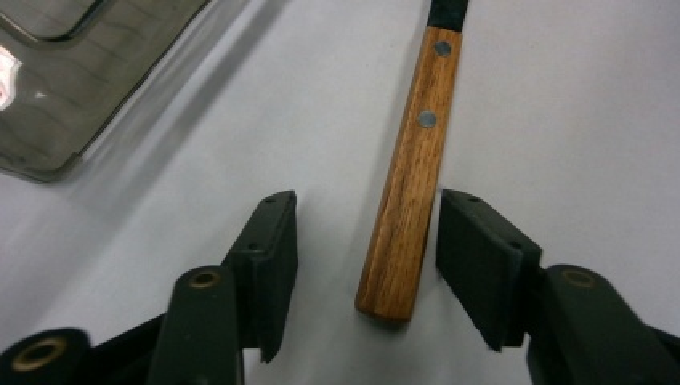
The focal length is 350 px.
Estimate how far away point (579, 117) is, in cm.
12.1
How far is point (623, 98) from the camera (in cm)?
12.3
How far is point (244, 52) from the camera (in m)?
0.126
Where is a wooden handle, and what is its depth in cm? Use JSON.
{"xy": [412, 172], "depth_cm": 10.4}
